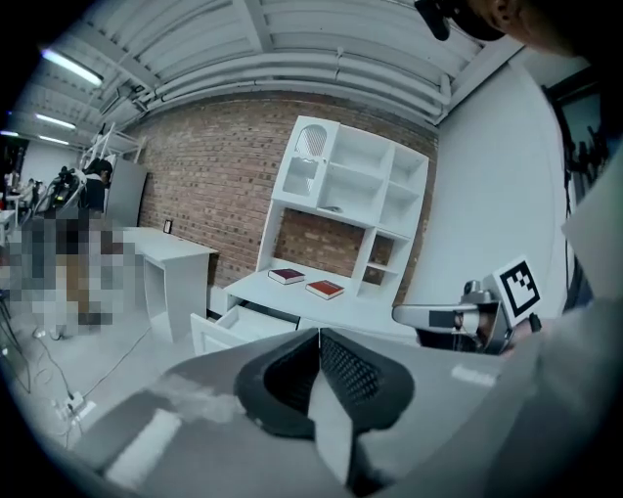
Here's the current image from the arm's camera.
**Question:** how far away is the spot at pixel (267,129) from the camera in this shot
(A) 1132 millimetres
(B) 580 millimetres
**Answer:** (A) 1132 millimetres

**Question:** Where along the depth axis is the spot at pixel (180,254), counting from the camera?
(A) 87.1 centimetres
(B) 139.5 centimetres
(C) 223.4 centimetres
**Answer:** (A) 87.1 centimetres

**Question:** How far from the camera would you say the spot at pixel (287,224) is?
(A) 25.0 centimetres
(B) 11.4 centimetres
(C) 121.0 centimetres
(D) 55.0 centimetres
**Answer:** (C) 121.0 centimetres

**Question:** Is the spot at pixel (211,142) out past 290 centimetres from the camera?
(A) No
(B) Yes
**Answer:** (A) No

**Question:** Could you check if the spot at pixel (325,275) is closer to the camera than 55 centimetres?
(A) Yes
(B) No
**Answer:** (B) No

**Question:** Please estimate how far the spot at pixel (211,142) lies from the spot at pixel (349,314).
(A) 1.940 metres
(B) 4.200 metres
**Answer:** (A) 1.940 metres

